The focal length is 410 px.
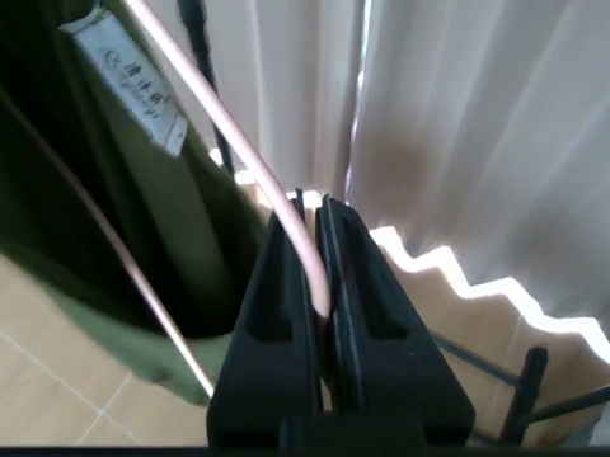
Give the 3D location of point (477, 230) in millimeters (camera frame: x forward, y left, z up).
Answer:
(1010, -407, -4)

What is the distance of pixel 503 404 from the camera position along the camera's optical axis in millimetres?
1023

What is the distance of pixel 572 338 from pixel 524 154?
589mm

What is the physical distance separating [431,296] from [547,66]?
0.671 metres

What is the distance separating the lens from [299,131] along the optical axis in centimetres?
94.6

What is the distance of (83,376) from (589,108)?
48.93 inches

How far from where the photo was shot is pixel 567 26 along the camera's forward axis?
0.552 metres

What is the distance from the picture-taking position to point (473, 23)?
0.596 meters

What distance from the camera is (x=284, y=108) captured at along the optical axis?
89.9 cm

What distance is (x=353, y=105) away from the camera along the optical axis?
0.820m

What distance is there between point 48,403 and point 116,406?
0.605ft

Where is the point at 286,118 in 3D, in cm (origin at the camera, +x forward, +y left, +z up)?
(92.1, 4.3, 24.5)

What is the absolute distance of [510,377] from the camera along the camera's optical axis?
1.040 meters

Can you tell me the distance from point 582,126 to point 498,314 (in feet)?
1.940

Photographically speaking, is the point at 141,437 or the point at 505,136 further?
the point at 141,437

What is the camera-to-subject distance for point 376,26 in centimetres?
64.7

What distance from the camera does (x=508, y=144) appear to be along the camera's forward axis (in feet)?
2.465

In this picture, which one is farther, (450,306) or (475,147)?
(450,306)

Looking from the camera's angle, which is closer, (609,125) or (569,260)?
(609,125)

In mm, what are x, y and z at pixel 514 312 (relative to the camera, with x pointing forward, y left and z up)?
(1114, -544, -221)

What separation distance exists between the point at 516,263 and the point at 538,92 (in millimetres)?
542
